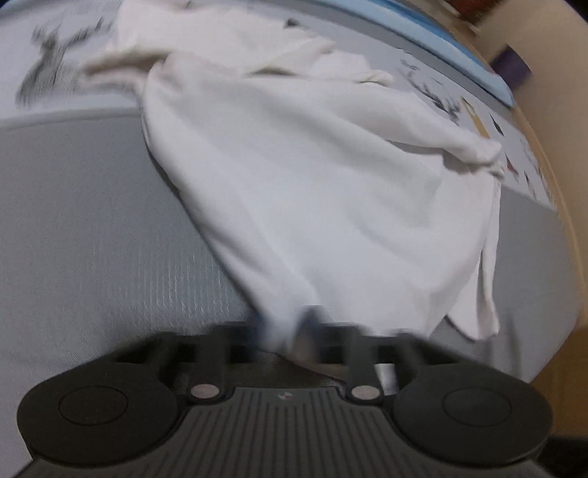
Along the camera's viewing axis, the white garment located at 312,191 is 21.3 cm out.
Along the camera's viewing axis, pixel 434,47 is 54.1 cm out.
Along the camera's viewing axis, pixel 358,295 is 17.8 cm out.
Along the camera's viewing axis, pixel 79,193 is 15.7 cm out.
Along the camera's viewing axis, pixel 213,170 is 18.2 cm out.
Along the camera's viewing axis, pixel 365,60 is 36.7 cm out.
